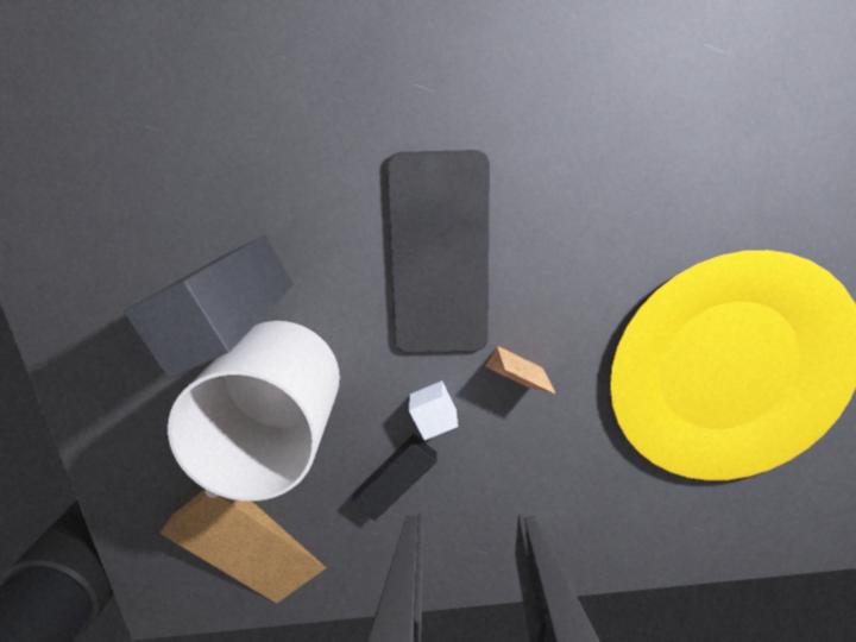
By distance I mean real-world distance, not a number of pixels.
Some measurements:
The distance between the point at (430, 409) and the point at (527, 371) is 8 cm.
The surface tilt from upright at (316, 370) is 0°.
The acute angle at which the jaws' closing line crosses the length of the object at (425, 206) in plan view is 88°.
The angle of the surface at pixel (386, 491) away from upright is 90°.
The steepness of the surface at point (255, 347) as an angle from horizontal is 90°.
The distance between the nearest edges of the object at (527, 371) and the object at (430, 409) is 4 cm.
